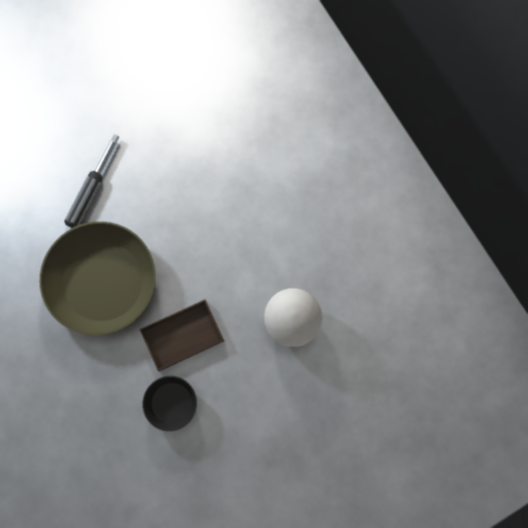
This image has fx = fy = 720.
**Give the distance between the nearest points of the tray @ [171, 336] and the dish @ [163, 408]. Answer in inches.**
0.4 inches

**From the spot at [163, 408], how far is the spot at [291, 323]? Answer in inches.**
7.2 inches

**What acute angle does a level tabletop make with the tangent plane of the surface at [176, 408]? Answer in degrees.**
0°

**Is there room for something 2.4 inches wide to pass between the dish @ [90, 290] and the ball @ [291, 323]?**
yes

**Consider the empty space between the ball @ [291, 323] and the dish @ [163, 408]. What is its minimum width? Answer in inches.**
4.2 inches

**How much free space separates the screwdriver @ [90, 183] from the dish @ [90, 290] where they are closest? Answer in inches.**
0.4 inches

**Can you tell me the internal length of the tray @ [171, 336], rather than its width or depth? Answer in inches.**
3.2 inches

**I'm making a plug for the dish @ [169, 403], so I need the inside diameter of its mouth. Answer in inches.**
2.3 inches

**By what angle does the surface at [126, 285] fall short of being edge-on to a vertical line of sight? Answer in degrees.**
90°

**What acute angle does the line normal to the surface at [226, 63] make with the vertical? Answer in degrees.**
0°

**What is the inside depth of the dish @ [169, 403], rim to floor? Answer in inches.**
0.8 inches

